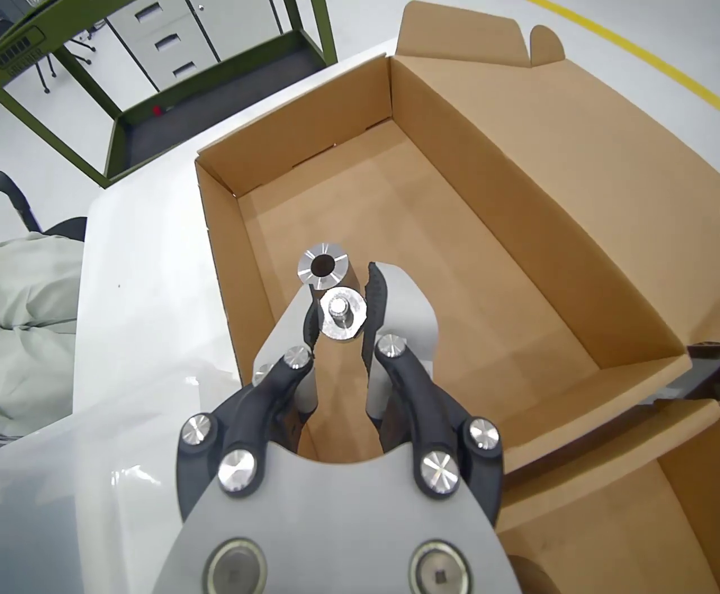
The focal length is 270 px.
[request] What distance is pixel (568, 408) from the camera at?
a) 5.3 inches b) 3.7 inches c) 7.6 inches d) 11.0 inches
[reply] a)
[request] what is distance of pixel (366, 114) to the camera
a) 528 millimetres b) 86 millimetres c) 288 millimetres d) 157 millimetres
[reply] c)
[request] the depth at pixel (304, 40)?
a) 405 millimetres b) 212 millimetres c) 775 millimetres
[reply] c)
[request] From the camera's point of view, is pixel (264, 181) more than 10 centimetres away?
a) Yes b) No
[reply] a)
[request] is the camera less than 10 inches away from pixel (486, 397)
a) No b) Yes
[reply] b)
